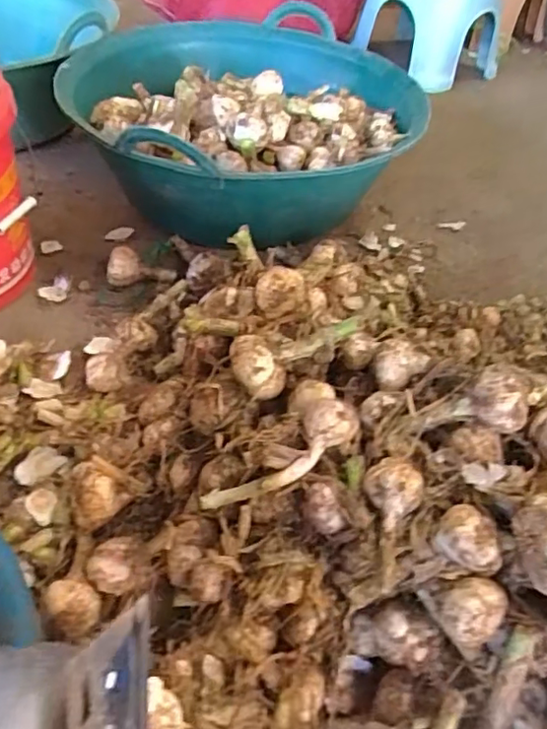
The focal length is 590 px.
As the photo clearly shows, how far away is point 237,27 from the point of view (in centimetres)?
108.0

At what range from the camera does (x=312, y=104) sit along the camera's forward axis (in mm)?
880

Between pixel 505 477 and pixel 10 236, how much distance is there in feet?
2.056

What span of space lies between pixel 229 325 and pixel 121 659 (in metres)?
0.368

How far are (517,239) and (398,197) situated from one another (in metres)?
0.215

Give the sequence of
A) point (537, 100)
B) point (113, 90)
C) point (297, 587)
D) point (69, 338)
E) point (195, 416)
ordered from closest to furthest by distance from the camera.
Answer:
point (297, 587) < point (195, 416) < point (69, 338) < point (113, 90) < point (537, 100)

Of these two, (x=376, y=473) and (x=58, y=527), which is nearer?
(x=376, y=473)

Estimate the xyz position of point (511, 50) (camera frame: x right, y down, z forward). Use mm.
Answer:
(724, -957, 1731)

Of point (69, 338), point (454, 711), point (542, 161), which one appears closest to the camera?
point (454, 711)

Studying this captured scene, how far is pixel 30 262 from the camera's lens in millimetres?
796

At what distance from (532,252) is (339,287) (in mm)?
393

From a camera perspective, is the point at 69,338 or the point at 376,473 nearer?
the point at 376,473

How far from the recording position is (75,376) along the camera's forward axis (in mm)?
693

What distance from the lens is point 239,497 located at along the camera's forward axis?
0.471 meters

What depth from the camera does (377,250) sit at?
3.014 ft

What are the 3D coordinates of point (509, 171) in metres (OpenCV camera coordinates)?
(0.472, -0.386, 1.152)

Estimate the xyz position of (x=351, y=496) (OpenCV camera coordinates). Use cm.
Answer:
(6.0, 10.1, 46.0)

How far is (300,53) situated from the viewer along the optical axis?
1.066 metres

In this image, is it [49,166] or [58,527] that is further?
[49,166]

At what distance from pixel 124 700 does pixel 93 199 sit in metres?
0.842

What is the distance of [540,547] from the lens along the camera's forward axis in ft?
1.263

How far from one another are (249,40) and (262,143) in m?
0.393

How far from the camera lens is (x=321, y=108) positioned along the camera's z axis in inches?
34.96
